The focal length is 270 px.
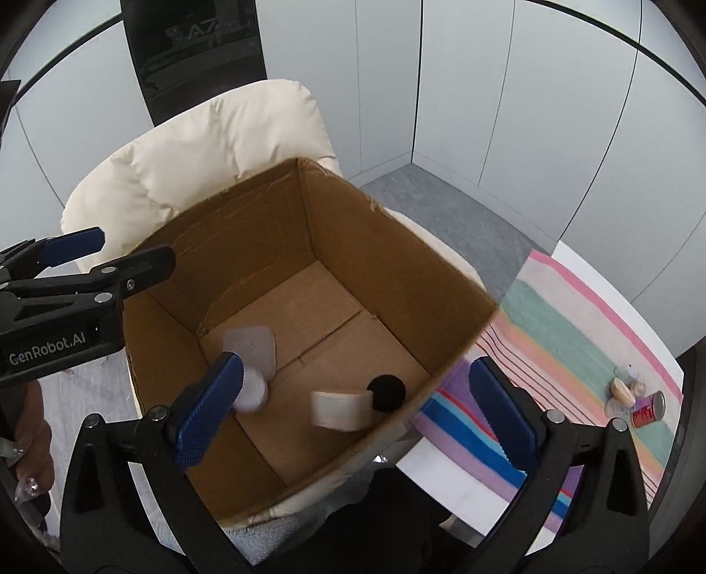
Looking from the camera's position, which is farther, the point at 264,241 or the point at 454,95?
the point at 454,95

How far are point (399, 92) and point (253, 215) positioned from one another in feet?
3.559

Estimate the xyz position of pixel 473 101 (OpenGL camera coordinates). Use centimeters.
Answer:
(51.0, 75.8, -89.5)

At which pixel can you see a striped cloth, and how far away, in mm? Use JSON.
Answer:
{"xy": [574, 336], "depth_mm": 343}

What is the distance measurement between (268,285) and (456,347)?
0.318 meters

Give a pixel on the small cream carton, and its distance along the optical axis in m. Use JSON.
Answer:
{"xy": [340, 409], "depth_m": 0.297}

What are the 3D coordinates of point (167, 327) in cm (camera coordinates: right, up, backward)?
(-25.0, -6.5, -29.7)

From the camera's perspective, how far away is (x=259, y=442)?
1.021ft

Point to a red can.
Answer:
(647, 411)

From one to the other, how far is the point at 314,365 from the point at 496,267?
888 mm

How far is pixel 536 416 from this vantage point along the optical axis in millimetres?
64

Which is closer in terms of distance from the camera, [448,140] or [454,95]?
[454,95]

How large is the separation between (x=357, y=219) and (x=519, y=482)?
40.2 centimetres

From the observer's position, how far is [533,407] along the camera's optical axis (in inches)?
2.67

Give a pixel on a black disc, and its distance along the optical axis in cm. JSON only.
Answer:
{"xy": [387, 393], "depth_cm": 34.9}

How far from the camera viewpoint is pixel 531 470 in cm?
5.2

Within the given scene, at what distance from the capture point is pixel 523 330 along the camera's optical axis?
0.360 meters

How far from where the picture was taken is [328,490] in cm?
30.3

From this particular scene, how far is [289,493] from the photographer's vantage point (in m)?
0.128

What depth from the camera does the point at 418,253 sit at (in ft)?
0.795

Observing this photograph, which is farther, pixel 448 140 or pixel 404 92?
pixel 448 140
